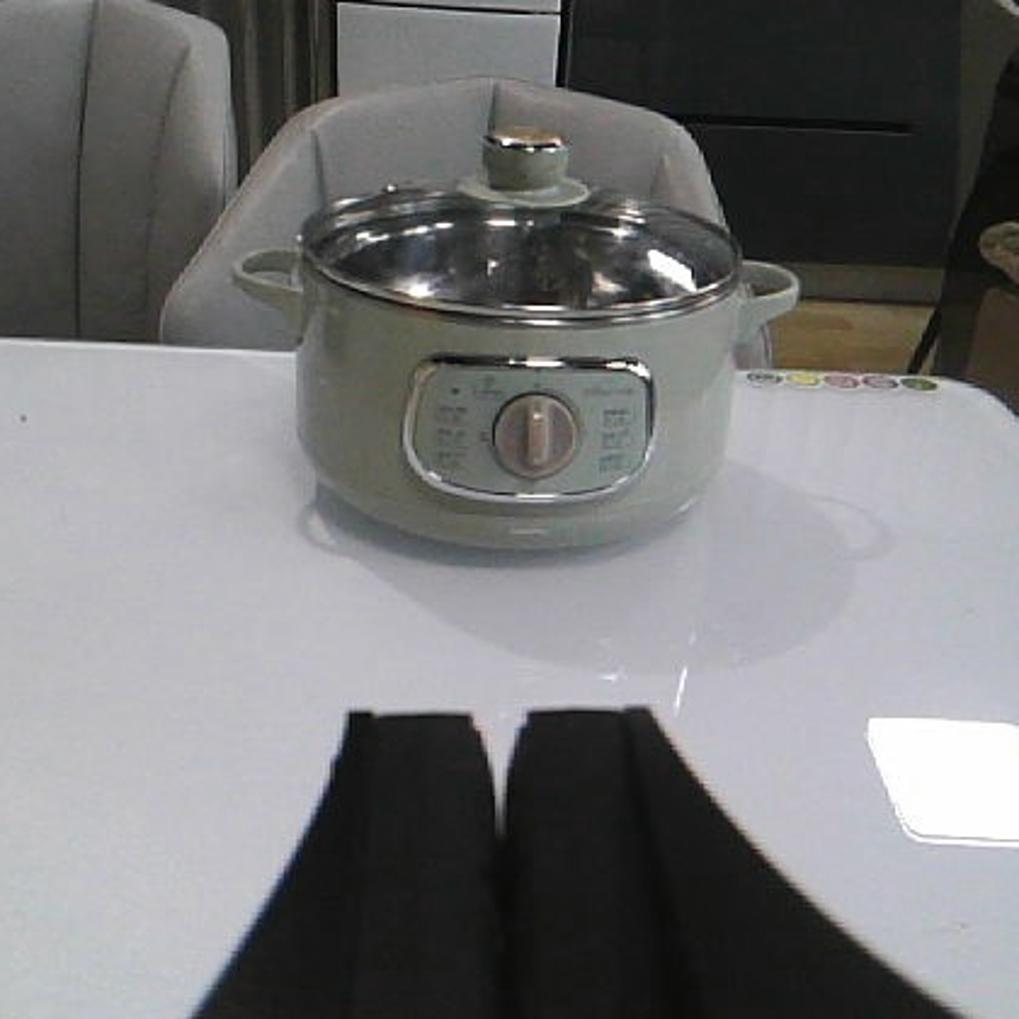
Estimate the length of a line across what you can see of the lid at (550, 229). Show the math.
Actual size ~ 22.3 cm
Opposite edges: (340, 203), (739, 253)
Apparent size = sqrt((739 - 340)**2 + (253 - 203)**2) = 402 px
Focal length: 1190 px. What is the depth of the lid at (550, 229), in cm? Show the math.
Distance from the camera = focal length * actual size / apparent size = 1190 * 22.3 / 402 = 66.0 cm
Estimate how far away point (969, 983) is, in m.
0.398
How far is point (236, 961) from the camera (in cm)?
8.3
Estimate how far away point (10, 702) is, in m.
0.507
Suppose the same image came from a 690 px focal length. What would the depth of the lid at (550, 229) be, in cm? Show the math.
Distance from the camera = focal length * actual size / apparent size = 690 * 22.3 / 402 = 38.3 cm
